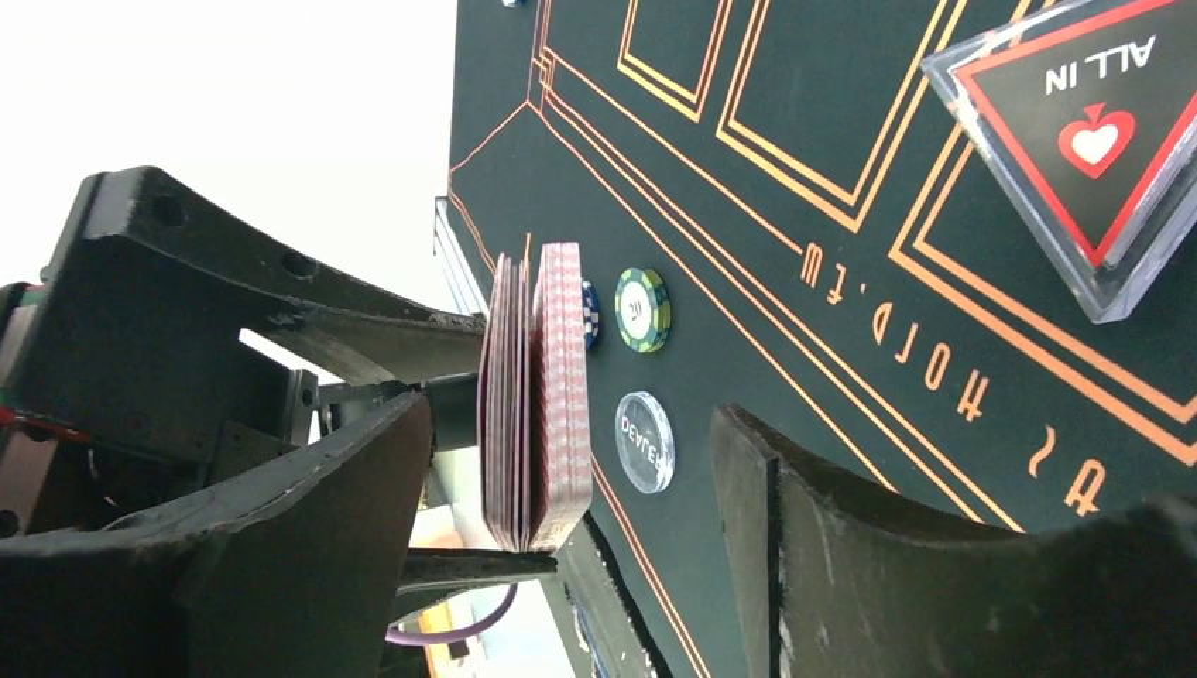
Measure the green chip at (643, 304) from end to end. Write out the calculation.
Physical size ≈ 3.8 cm
Endpoints: (643, 270), (643, 352)
Size in pixels = 352 − 270 = 82 px
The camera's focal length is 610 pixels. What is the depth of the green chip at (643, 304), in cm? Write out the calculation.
Depth = focal length × physical size / size in pixels = 610 × 3.8 / 82 = 28.3 cm
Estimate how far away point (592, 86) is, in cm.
32.4
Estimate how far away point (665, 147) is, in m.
0.265
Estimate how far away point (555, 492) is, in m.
0.118
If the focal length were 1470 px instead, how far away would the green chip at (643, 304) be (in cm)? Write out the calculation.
Depth = focal length × physical size / size in pixels = 1470 × 3.8 / 82 = 68.1 cm
